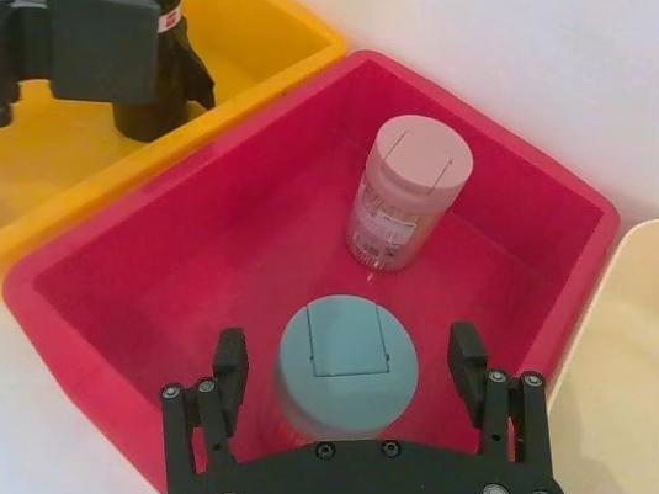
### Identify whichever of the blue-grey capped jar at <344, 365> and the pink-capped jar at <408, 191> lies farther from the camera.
The pink-capped jar

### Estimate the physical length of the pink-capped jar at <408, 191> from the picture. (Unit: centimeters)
Approx. 8.8 centimeters

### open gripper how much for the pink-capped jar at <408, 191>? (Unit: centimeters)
Approx. 4.5 centimeters

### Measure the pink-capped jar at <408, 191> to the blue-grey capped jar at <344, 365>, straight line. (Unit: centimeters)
Approx. 9.6 centimeters

